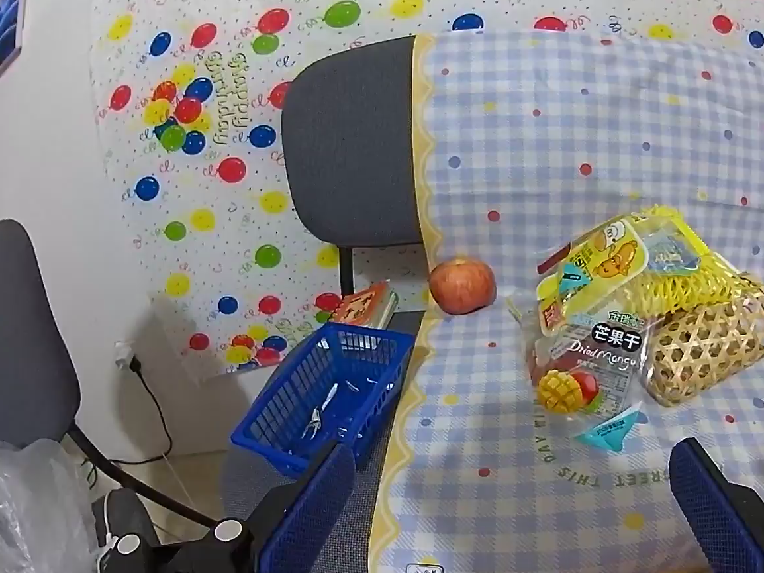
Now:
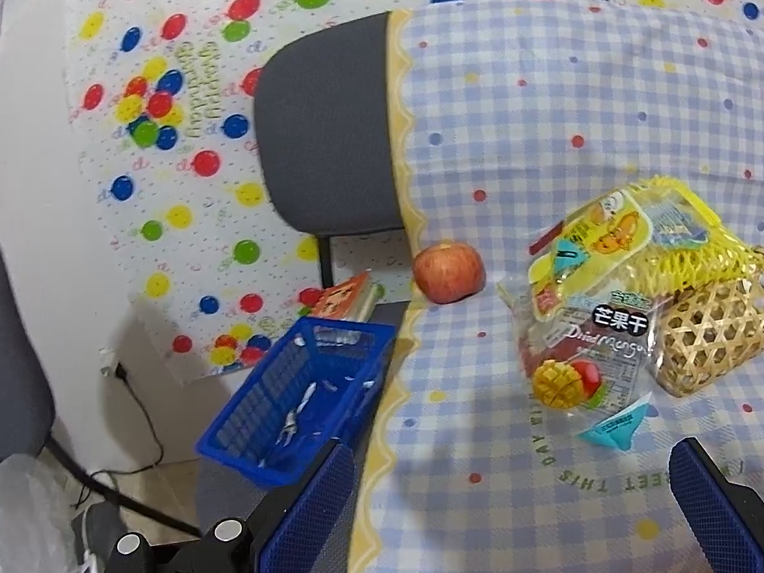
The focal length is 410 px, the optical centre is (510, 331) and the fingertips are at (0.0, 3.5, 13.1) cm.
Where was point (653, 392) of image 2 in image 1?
[643, 401]
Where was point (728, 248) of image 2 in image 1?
[716, 275]
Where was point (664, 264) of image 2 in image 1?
[657, 289]
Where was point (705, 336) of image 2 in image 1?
[692, 353]
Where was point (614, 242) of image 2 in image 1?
[614, 267]
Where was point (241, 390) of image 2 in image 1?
[271, 388]
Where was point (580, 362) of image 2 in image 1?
[580, 373]
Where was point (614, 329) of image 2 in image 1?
[611, 345]
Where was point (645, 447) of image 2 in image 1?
[635, 449]
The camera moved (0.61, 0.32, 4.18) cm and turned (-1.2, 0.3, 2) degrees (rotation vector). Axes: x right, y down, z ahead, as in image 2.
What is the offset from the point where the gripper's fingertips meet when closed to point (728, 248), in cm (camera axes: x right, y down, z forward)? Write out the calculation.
In image 1: (716, 275)
Lens distortion: too large to triangulate
Estimated depth ≈ 29.6 cm
Right of the camera ≈ 17.9 cm
Down from the camera ≈ -6.8 cm
Offset = (right, down, depth) - fingertips = (17.9, -6.8, 29.6) - (0.0, 3.5, 13.1) = (17.9, -10.3, 16.5) cm
Between the fingers? no
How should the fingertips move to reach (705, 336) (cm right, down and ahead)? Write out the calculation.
In image 1: (692, 353)
Lens distortion: too large to triangulate
Estimated depth ≈ 28.8 cm
Right of the camera ≈ 14.9 cm
Down from the camera ≈ 0.3 cm
Offset = (right, down, depth) - fingertips = (14.9, 0.3, 28.8) - (0.0, 3.5, 13.1) = (14.9, -3.2, 15.7) cm
Between the fingers? no
